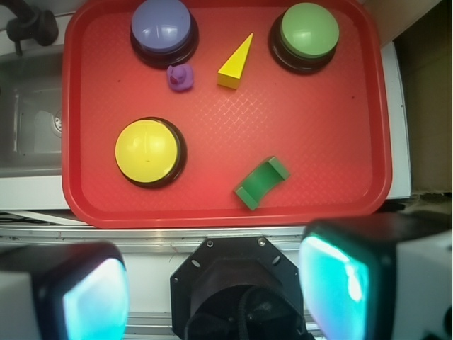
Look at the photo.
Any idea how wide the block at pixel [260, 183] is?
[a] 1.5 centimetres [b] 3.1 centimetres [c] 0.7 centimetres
b
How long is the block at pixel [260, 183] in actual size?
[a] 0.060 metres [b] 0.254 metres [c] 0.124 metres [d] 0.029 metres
a
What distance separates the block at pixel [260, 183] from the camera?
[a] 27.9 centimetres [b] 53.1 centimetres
a
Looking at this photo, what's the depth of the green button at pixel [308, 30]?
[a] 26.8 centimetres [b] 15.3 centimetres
a
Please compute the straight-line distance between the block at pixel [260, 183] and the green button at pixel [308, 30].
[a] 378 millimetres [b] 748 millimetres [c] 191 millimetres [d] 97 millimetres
c
